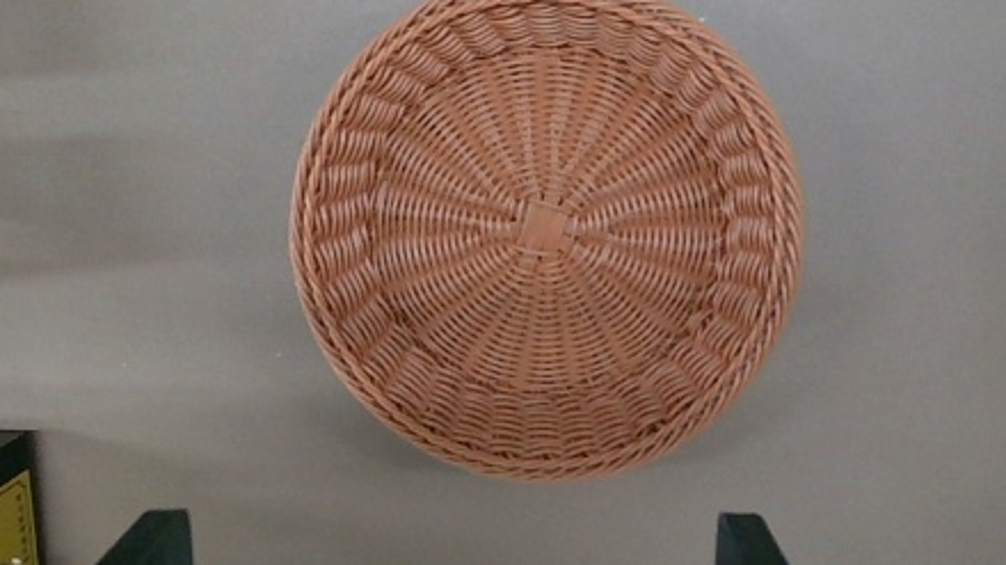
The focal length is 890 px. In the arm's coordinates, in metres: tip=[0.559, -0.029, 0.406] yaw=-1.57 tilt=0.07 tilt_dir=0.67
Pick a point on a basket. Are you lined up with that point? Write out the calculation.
Basket: pixel (547, 223)
Going straight down, the gripper lands at: (533, 257)
Error right in the image ≈ 0.009 m
Error up in the image ≈ 0.021 m
Image right, in the arm's axes = (cos(yaw), sin(yaw)) = (cos(-1.57), sin(-1.57)) = (0.001, -1.000)
Image up, in the arm's axes = (-sin(yaw), cos(yaw)) = (1.000, 0.001)
Move = error right × image right + error up × image up = 0.009 × (0.001, -1.000) + 0.021 × (1.000, 0.001) = (0.021, -0.009) m
Target = tip + move = (0.559, -0.029) + (0.021, -0.009) = (0.580, -0.038) m
Length of the move = √(0.021² + (-0.009)²) = 0.023 m
Lined up (within 0.02 m)? 0.023 ≥ 0.02, so no
